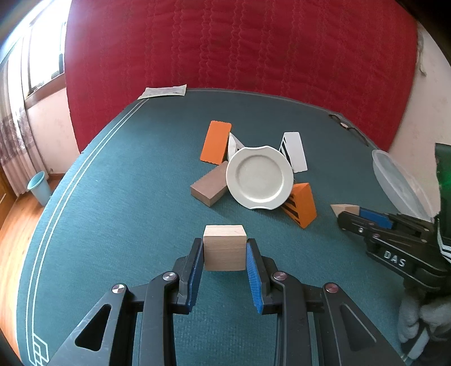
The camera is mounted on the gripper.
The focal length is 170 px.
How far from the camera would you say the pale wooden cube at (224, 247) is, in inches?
I'd estimate 4.5 inches.
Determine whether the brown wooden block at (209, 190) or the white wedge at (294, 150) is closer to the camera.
The closer one is the brown wooden block.
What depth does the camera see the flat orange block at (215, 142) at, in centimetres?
That's 21.9 centimetres.
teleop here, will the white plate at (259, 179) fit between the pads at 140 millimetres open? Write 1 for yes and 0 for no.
1
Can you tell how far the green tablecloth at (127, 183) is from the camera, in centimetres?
Close to 18.6 centimetres.
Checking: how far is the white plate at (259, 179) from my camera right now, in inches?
6.6 inches from the camera.
